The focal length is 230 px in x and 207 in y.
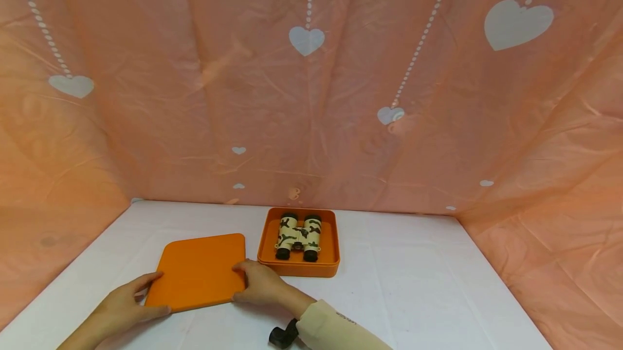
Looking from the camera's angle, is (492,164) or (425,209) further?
(425,209)

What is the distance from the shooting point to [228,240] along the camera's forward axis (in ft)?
1.93

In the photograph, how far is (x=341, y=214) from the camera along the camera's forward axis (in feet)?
2.38

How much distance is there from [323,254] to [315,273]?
77 mm

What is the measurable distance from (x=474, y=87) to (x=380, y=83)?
171 millimetres

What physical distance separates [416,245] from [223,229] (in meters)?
0.53

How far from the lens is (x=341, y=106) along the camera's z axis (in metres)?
0.48

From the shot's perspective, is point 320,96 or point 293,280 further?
point 293,280

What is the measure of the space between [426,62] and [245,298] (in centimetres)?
58.8

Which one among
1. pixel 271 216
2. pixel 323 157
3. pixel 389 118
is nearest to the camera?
pixel 389 118

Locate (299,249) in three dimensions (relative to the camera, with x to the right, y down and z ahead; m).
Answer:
(-0.037, 0.208, 0.567)

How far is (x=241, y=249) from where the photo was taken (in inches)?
22.50

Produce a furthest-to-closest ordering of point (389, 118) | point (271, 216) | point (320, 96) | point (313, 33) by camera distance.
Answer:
point (271, 216), point (389, 118), point (320, 96), point (313, 33)

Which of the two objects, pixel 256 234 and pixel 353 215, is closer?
pixel 256 234

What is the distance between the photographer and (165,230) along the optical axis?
60.1 cm

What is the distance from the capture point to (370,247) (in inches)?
24.23

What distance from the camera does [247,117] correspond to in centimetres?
48.4

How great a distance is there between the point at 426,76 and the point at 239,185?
528 millimetres

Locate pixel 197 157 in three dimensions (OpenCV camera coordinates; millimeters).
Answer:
(-287, -46, 562)

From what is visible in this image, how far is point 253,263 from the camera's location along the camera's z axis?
472 mm

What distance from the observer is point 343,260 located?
572 millimetres

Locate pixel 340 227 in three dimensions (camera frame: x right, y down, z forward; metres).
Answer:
(0.076, 0.173, 0.673)

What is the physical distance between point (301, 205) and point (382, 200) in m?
0.24
